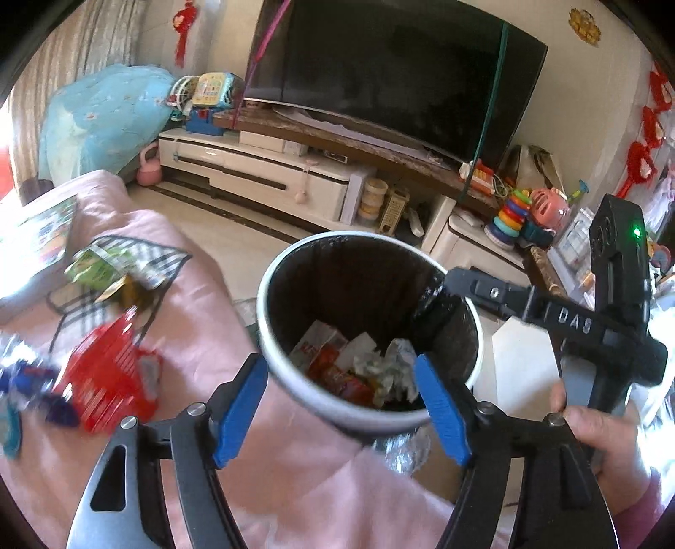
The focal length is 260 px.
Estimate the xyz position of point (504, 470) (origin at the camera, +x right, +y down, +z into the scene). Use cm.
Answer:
(4.2, 4.6, 4.5)

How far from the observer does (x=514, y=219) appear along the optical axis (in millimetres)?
788

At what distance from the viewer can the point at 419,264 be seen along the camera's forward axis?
28.1cm

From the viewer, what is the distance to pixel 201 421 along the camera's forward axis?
0.211 feet

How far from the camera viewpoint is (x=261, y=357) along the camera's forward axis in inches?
4.16

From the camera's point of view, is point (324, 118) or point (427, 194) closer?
point (324, 118)

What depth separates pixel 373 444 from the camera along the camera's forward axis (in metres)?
0.159

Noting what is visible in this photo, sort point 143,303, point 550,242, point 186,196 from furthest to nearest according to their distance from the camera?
point 186,196 > point 550,242 > point 143,303

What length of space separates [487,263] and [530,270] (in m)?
0.300

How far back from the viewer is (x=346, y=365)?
0.310 metres

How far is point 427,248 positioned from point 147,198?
1459 millimetres

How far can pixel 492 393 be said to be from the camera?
0.661m

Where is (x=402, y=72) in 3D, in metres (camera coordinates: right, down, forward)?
(0.235, -0.845, 0.729)

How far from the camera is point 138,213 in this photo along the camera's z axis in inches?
10.82

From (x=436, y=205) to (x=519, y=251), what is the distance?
1.348 ft

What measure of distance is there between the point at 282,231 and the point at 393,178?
1.733ft

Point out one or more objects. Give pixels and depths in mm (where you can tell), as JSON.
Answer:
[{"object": "pink-covered bed", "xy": [270, 477], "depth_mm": 123}, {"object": "white trash bin", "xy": [295, 380], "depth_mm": 153}, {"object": "book", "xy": [38, 237]}, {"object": "checked cloth", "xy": [165, 260], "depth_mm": 214}, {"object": "green wrapper", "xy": [99, 264]}, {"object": "floor", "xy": [228, 237], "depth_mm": 998}]

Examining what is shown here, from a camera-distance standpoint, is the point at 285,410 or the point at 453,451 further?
the point at 285,410
